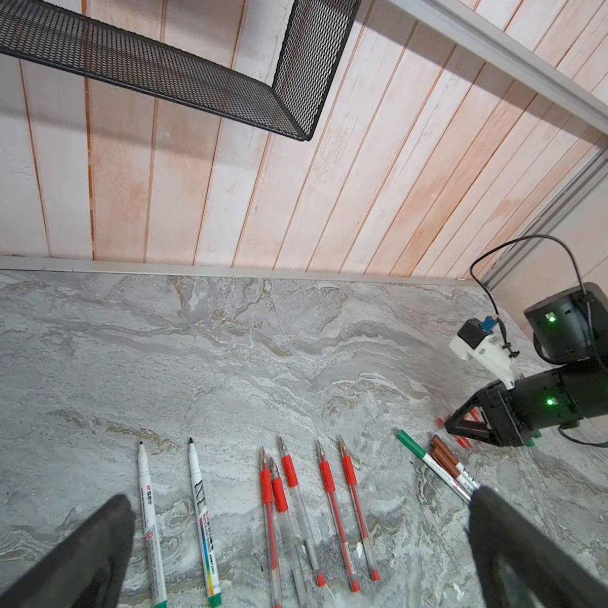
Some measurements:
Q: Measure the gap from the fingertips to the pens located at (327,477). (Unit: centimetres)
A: 31.0 cm.
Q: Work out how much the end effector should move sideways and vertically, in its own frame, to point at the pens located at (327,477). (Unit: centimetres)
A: 3.3 cm right and 23.4 cm down.
